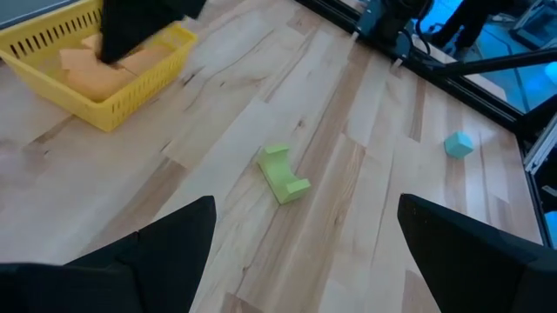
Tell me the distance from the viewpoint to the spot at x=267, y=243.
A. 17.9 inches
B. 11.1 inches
B.
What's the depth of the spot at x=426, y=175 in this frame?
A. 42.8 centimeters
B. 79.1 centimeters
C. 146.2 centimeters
A.
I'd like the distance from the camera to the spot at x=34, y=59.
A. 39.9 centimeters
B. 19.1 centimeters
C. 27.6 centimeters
C.
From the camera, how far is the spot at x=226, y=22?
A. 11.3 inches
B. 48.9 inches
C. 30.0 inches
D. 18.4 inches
D.
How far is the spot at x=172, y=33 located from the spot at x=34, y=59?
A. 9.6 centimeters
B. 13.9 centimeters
B.
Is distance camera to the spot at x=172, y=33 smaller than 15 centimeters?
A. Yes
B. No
B.
